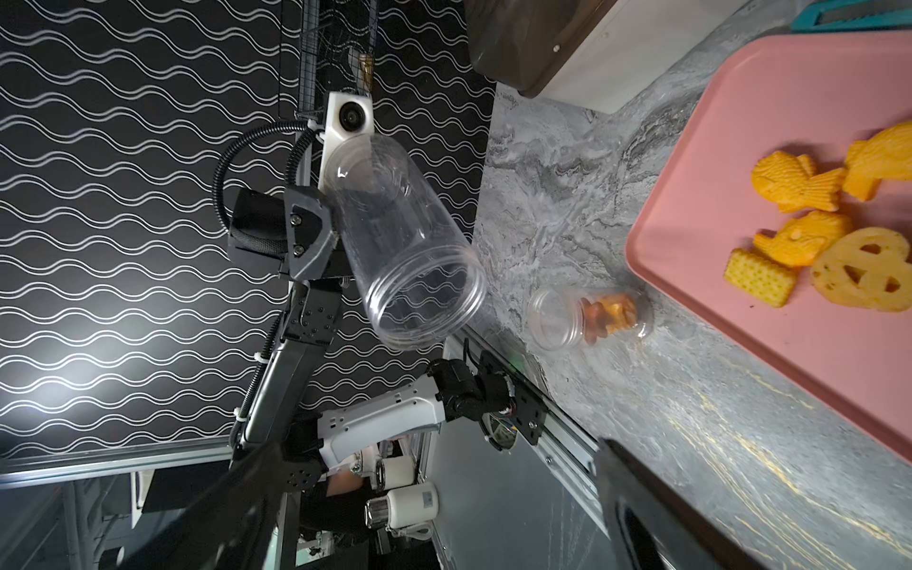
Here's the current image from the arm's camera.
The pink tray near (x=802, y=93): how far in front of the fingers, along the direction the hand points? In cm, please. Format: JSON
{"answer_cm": 23.2}

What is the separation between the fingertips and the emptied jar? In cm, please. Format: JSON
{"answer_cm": 26.0}

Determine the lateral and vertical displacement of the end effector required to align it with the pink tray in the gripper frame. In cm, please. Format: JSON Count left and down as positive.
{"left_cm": -28.9, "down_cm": -9.8}

